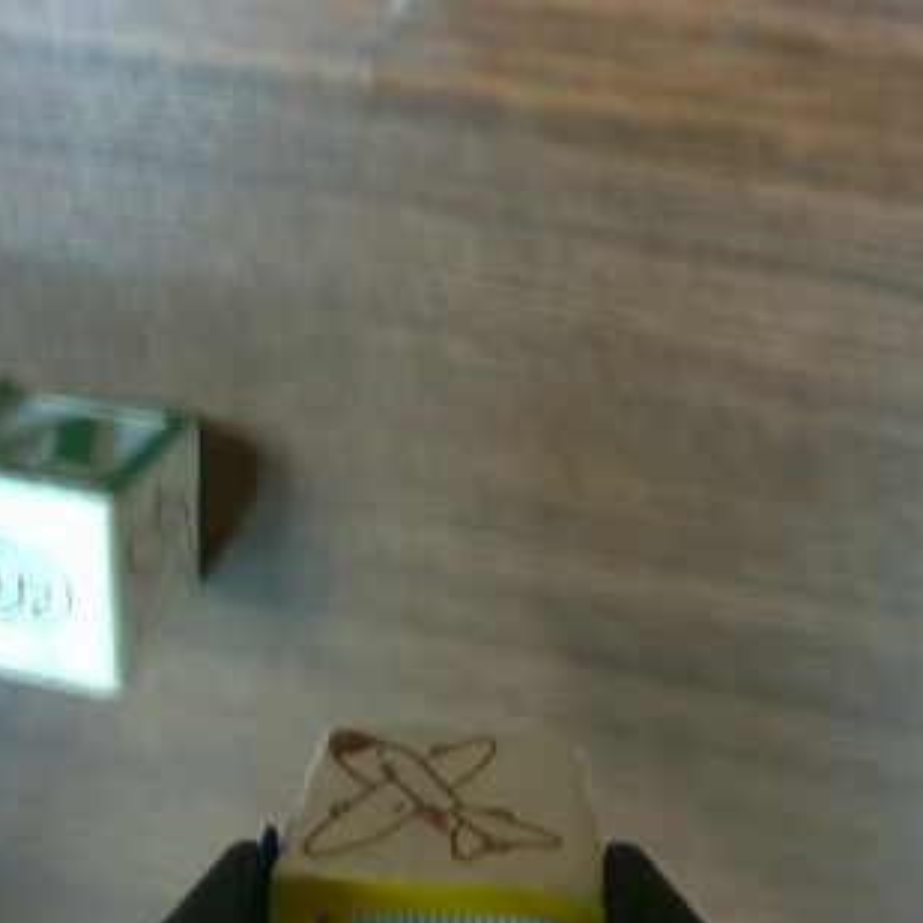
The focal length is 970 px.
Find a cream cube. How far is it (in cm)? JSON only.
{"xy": [46, 503], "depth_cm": 11.9}
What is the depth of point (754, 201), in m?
0.118
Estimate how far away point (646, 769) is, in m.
0.160
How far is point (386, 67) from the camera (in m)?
0.118
